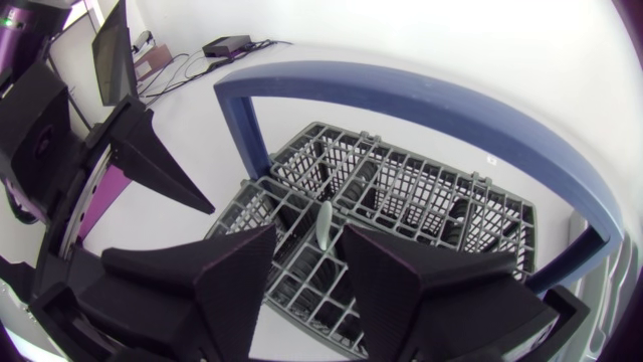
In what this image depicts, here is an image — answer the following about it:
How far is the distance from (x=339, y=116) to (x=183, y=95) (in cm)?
54.5

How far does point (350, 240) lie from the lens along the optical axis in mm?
118

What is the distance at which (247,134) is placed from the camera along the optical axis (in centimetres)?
13.9

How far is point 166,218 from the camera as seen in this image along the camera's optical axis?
317 mm

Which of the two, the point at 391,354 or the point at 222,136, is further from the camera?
the point at 222,136

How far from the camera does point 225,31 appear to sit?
36.86 inches

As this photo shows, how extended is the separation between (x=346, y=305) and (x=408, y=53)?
2.027 feet

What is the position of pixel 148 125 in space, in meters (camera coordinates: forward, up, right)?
(0.115, 0.028, -0.103)

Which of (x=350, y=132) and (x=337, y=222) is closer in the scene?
(x=337, y=222)

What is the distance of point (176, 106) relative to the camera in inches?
23.34

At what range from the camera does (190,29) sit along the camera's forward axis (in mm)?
1109

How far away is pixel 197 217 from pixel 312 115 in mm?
273

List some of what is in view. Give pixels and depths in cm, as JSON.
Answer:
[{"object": "pale utensil handle", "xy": [324, 226], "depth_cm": 12.8}]

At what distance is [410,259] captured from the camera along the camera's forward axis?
6.5 centimetres

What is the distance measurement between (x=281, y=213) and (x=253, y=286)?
0.08 metres

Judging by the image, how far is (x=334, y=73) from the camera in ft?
0.22

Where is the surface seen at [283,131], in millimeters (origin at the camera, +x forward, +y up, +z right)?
(406, 69, -51)

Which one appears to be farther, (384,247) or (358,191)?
(358,191)
